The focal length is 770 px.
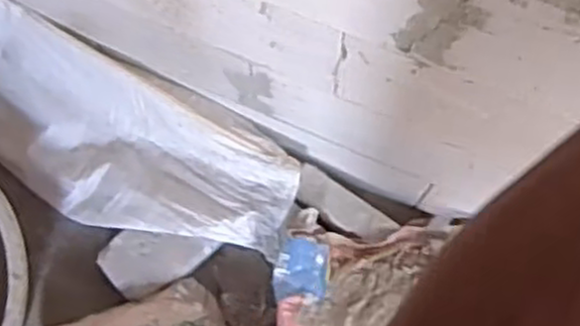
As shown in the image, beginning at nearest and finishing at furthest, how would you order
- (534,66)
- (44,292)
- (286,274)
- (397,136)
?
(534,66)
(397,136)
(286,274)
(44,292)

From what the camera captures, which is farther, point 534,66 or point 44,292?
point 44,292

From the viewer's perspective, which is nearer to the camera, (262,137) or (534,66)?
(534,66)

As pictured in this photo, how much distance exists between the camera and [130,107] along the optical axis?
136.3 centimetres

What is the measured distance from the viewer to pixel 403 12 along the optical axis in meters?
0.772

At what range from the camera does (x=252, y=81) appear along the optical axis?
1.152 metres

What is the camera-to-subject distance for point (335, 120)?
3.725 feet

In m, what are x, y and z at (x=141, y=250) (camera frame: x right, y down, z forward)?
(-0.266, 0.156, 1.374)

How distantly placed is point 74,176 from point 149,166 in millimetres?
153

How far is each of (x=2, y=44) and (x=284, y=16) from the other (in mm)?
694

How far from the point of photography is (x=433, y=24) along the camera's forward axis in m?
0.763

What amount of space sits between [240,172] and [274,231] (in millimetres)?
121

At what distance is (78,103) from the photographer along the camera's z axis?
1392mm

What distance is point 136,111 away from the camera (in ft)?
4.479

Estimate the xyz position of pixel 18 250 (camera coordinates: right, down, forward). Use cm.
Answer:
(-44.4, 14.2, 125.0)

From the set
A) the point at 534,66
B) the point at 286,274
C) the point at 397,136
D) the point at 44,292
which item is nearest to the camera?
the point at 534,66

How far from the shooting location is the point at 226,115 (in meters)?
1.304

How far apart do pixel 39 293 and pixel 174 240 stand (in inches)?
12.13

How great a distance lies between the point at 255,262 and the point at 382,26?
2.463ft

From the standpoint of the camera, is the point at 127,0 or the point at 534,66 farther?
the point at 127,0

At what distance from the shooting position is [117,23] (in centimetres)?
122.7

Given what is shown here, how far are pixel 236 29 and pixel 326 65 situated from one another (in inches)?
4.96

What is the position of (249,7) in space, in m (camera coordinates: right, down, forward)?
(-0.048, -0.184, 0.909)
